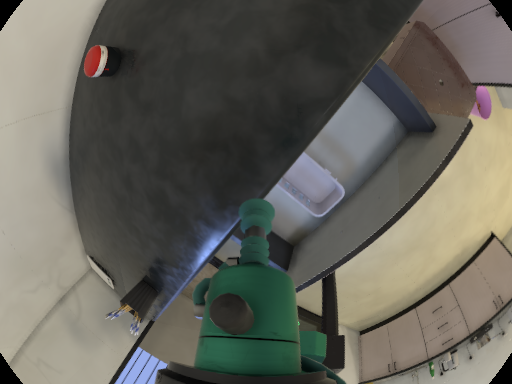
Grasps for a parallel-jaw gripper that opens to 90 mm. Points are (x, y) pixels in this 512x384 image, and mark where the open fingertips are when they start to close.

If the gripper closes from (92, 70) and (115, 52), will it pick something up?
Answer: Yes

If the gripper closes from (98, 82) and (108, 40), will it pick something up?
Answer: Yes

